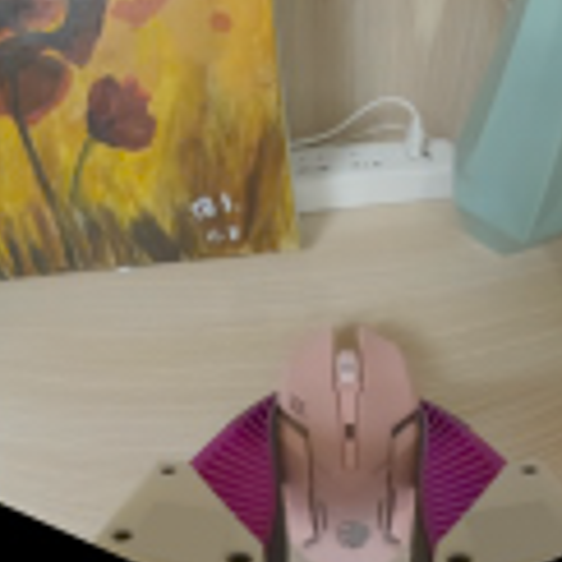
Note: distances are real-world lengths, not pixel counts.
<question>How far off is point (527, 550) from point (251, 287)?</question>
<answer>The distance is about 0.227 meters.</answer>
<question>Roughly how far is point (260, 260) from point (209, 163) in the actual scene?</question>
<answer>It comes to 0.080 meters.</answer>
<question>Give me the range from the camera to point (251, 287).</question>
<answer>It's 0.267 meters away.</answer>
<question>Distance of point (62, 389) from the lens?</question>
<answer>It's 0.236 meters away.</answer>
